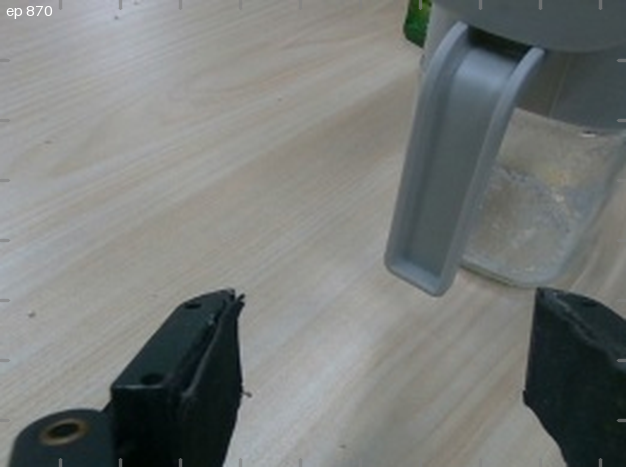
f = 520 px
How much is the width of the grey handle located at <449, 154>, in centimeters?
2.2 centimeters
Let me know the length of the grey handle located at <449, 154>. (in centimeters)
6.8 centimeters
